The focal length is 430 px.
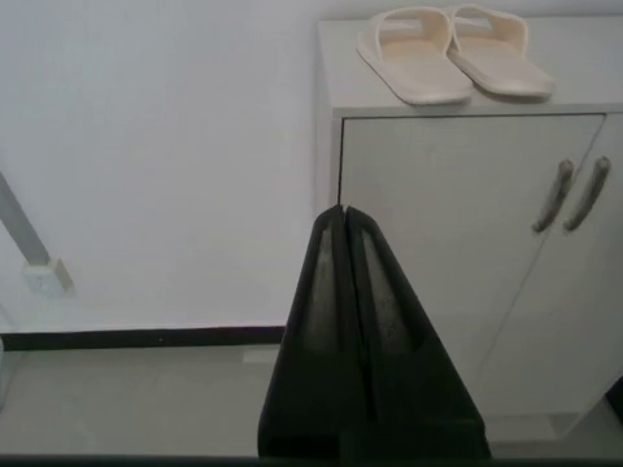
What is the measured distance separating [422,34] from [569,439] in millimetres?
950

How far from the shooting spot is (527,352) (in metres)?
0.683

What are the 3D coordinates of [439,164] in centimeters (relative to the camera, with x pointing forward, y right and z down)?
(43.6, 13.0, -7.1)

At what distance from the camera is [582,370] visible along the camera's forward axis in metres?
0.734

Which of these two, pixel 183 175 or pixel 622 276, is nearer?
pixel 622 276

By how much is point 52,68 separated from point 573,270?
801mm

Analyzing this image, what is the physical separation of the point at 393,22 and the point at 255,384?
32.94 inches

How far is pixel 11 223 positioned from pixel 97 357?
41.8 cm

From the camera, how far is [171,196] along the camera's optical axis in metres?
0.794

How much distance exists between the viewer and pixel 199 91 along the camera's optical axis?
0.672m

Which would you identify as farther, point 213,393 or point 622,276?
point 213,393

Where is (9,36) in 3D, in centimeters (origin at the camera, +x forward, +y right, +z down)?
(60.9, -43.7, -28.5)

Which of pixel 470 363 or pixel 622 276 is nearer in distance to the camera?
pixel 622 276

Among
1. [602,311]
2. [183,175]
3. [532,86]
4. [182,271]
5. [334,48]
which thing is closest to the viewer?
[532,86]

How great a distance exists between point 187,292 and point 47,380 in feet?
1.379

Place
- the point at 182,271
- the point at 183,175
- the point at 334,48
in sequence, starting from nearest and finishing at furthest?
the point at 334,48, the point at 183,175, the point at 182,271

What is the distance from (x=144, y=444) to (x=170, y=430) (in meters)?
0.059

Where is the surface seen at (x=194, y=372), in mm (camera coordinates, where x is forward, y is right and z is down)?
(1028, -288, 341)

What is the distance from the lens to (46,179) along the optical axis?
0.756m

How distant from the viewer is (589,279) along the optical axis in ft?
1.882

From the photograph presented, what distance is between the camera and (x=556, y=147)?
0.435m

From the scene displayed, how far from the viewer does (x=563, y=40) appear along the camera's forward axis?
541mm

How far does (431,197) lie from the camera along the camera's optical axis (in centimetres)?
46.3
